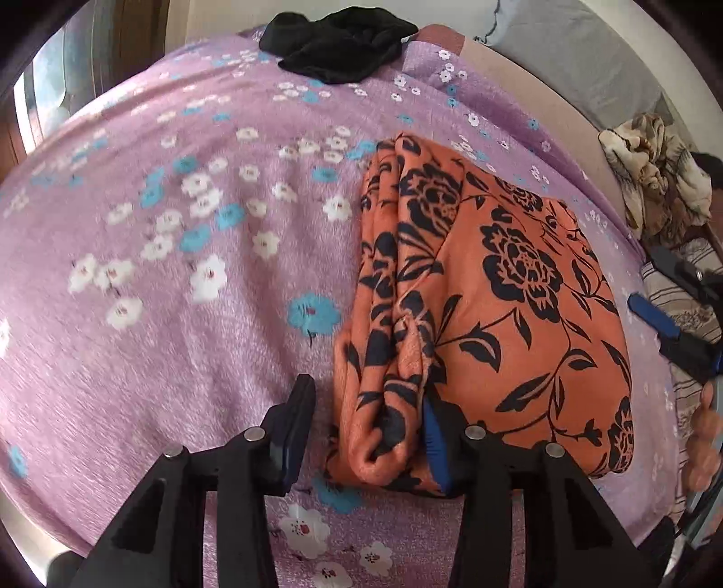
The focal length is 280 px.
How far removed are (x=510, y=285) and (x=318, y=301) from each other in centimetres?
11.5

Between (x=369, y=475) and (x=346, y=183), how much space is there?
21.2cm

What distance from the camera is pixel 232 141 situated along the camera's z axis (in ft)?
0.684

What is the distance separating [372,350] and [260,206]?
0.438 ft

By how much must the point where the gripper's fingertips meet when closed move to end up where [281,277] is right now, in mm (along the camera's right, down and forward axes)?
(-45, -54, 25)

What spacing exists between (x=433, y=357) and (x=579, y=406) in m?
0.113

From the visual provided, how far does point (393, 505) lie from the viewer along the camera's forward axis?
10.9cm

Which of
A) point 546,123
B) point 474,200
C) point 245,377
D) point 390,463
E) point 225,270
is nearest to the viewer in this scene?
point 390,463

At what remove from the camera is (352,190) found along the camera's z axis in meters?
0.215

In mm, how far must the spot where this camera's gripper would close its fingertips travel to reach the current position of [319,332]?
36

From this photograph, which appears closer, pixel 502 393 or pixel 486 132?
pixel 502 393

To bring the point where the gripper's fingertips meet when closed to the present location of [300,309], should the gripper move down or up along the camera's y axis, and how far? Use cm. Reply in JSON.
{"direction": "up", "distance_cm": 3.6}

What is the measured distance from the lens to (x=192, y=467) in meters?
0.063

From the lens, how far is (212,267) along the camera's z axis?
0.141m

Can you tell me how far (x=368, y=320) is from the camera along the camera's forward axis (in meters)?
0.129

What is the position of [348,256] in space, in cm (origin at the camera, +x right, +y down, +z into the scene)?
(-0.8, -3.6, 18.0)

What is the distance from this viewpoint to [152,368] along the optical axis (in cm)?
10.6

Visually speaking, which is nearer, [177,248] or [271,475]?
[271,475]

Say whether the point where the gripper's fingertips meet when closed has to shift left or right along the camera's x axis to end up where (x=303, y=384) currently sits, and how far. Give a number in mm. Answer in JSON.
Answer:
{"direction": "left", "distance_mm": 23}

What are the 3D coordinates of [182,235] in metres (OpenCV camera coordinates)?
(-0.113, -0.048, 0.145)

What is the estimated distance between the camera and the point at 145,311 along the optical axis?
11.6cm

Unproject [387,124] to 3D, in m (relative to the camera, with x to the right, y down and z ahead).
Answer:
(0.036, -0.256, 0.318)

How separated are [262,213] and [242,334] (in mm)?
91

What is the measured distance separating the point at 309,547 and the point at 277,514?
0.070 feet

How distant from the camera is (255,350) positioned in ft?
0.421

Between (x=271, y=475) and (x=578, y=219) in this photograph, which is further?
(x=578, y=219)

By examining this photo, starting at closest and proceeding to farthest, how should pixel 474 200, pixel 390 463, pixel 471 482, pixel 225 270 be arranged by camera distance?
pixel 471 482 → pixel 390 463 → pixel 225 270 → pixel 474 200
